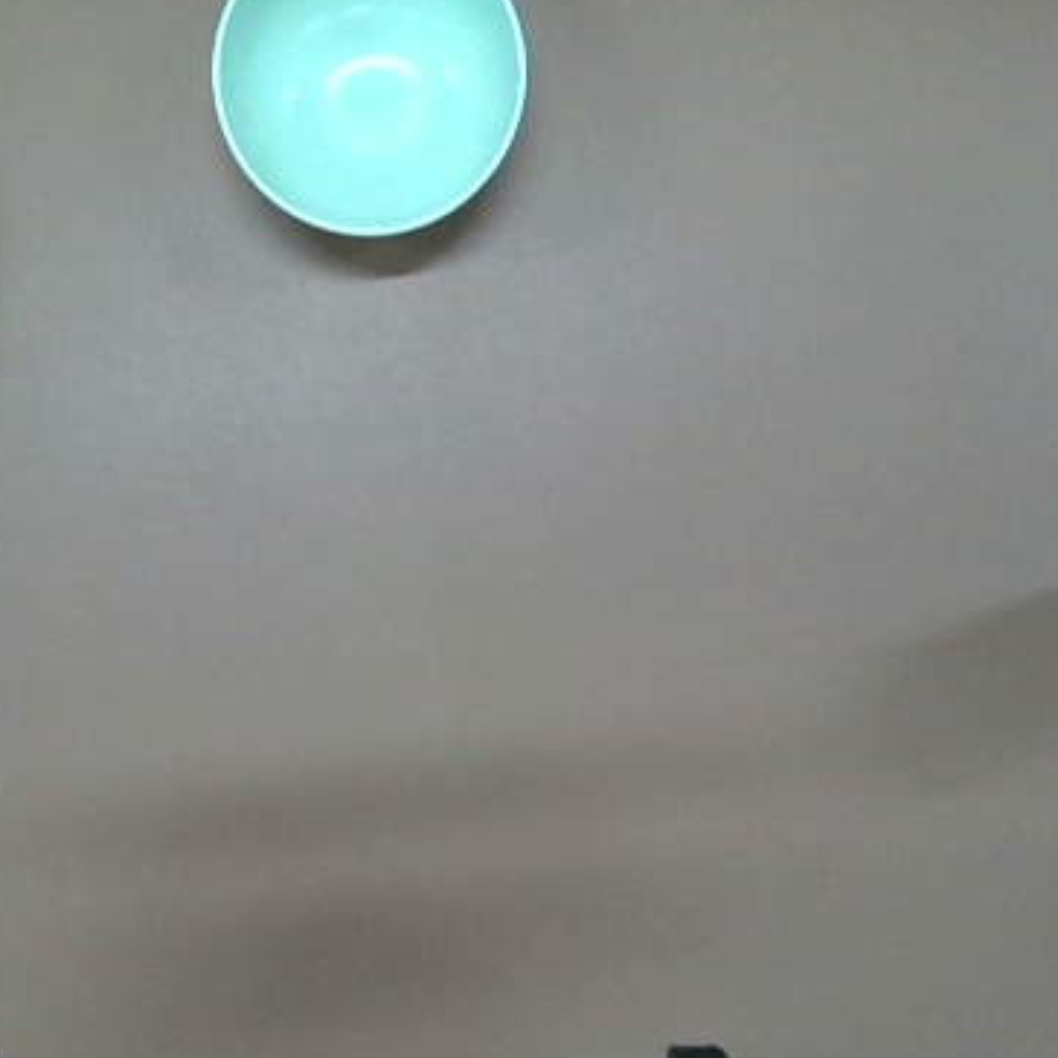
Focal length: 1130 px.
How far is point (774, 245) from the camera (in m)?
0.55
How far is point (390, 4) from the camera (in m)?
0.51
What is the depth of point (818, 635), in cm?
56.9
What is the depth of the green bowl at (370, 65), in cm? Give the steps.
Real span ≈ 13.7 cm
Opposite edges: (213, 85), (524, 85)
Span in the image = 524 − 213 = 311 px
Depth = focal length × real span ÷ span in the image = 1130 × 13.7 ÷ 311 = 49.8 cm
